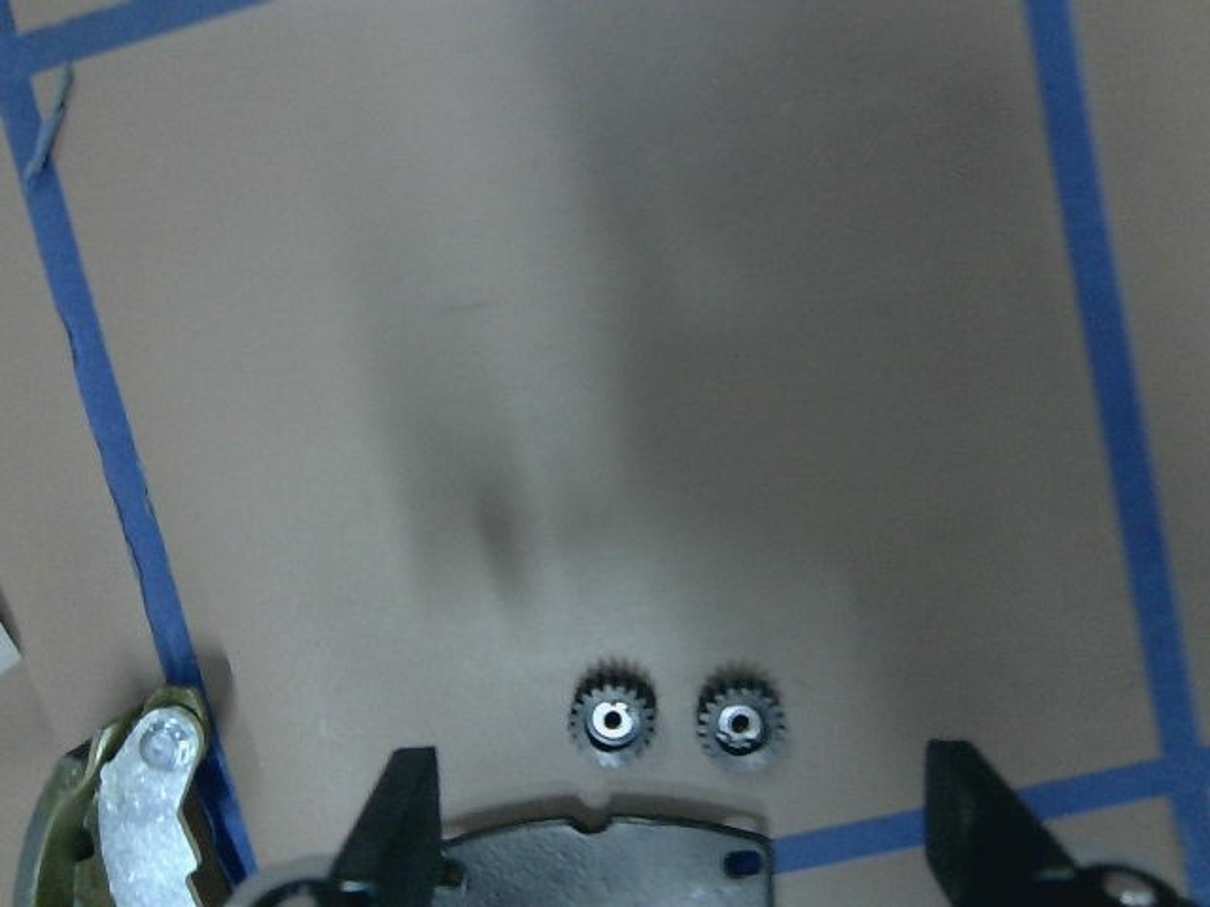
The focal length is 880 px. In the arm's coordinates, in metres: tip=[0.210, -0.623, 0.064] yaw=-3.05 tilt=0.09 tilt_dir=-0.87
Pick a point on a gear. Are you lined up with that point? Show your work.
Gear: pixel (611, 722)
Where the gripper would land: (673, 674)
Gap right in the image ≈ -0.016 m
Gap up in the image ≈ -0.013 m
Image right, in the arm's axes = (cos(yaw), sin(yaw)) = (cos(-3.05), sin(-3.05)) = (-0.996, -0.091)
Image up, in the arm's axes = (-sin(yaw), cos(yaw)) = (0.091, -0.996)
Move = gap right × image right + gap up × image up = -0.016 × (-0.996, -0.091) + (-0.013) × (0.091, -0.996) = (0.015, 0.014) m
Goal = tip + move = (0.210, -0.623) + (0.015, 0.014) = (0.225, -0.609) m
Distance to move = √(0.015² + 0.014²) = 0.021 m
Lined up (within 0.02 m)? 0.021 ≥ 0.02, so no
